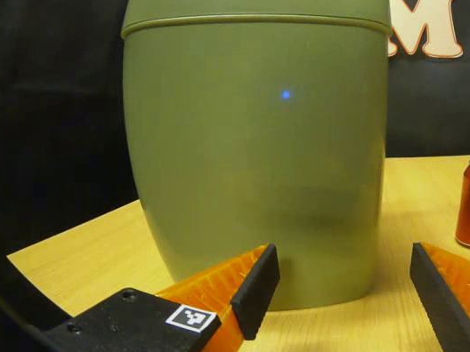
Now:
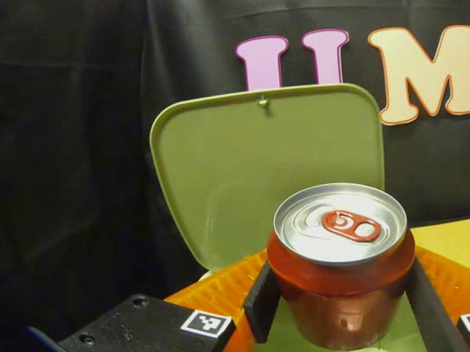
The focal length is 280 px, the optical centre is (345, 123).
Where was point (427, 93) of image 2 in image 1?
[406, 36]
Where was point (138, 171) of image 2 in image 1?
hidden
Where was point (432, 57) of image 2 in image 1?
[412, 8]
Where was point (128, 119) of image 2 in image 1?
hidden
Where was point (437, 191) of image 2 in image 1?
[413, 127]
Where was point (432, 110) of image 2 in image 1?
[409, 50]
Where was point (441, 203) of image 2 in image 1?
[418, 140]
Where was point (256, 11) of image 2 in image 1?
out of view
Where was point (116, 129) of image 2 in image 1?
hidden
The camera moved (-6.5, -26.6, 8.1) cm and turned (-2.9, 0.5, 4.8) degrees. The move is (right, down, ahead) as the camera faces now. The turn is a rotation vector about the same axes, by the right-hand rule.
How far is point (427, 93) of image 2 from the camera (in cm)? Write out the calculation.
In image 1: (406, 36)
Lens distortion: too large to triangulate
Estimated depth ≈ 72.0 cm
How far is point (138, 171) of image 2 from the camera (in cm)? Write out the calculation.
In image 1: hidden, so can't triangulate
Estimated depth ≈ 57.7 cm
